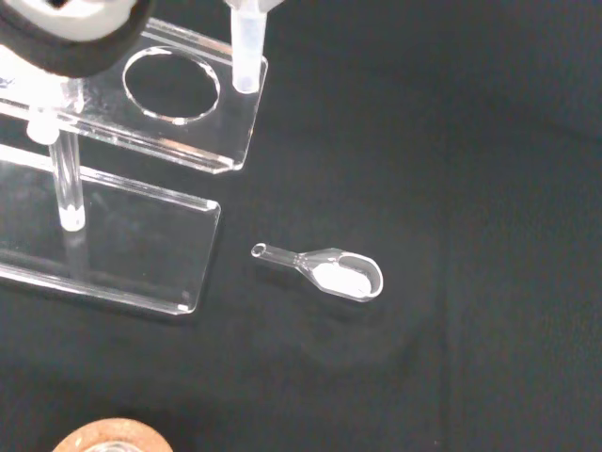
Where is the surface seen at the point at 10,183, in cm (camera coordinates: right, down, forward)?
(-21.3, -3.2, 42.2)

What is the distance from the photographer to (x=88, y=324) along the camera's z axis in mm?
392

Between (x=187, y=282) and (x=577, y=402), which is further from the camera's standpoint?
(x=577, y=402)

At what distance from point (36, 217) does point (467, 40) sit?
43.9cm

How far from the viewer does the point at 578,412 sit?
18.44 inches

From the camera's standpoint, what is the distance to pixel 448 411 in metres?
0.436

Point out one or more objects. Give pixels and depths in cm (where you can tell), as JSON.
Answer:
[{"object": "cork ring", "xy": [108, 438]}, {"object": "scoop", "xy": [324, 269], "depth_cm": 45.5}]

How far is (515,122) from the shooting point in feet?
1.998

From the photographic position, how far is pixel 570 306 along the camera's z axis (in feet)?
1.695

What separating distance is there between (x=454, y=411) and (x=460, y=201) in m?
0.194

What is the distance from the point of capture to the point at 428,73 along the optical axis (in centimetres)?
60.6

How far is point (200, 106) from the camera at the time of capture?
0.504m

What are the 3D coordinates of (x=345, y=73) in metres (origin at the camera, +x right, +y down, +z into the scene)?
(0.042, -0.152, 0.573)

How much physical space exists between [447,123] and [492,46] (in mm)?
96

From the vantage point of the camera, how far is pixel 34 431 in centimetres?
35.4

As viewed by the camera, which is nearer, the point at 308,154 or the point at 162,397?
the point at 162,397

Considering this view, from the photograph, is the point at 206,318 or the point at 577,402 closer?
the point at 206,318

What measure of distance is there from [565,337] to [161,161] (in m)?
0.373
